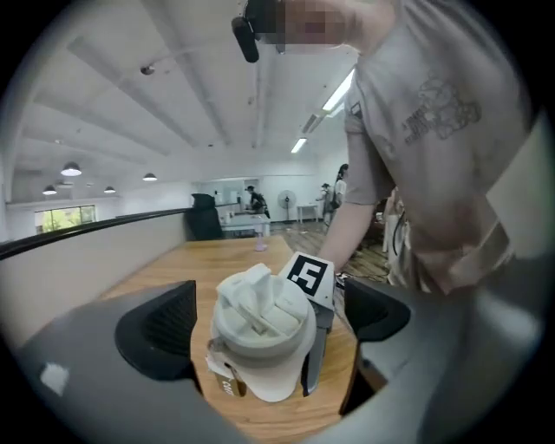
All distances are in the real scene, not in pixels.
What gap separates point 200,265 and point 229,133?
14.522 ft

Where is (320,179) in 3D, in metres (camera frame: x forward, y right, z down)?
(5.238, 1.953, -1.741)

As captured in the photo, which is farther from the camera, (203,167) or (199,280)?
(203,167)

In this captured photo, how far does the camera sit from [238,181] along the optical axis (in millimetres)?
4978

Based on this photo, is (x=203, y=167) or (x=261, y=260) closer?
(x=261, y=260)

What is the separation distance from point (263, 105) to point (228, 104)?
827mm

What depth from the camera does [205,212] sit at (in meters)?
1.30

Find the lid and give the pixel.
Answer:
(263, 317)

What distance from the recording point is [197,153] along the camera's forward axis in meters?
4.73

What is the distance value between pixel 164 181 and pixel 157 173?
0.54 metres

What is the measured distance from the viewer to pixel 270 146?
188.21 inches

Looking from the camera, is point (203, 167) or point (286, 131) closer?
point (286, 131)

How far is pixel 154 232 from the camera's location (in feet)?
2.18

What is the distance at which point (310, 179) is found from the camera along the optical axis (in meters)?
5.22

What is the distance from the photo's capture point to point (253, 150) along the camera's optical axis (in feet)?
16.31

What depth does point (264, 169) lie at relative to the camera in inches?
200.07

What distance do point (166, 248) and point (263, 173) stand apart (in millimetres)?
4817

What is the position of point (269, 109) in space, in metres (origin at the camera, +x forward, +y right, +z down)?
(2.721, -0.128, -2.792)
